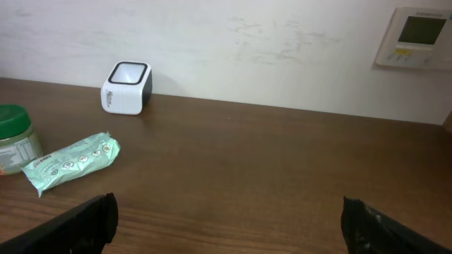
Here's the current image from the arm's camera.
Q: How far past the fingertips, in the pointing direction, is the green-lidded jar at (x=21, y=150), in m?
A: 0.204
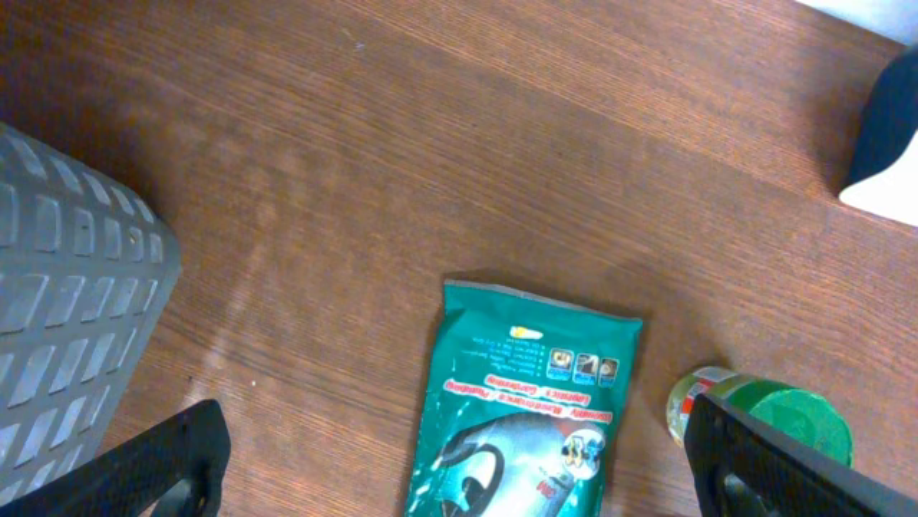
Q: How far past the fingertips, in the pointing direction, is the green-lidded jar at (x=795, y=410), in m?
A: 0.123
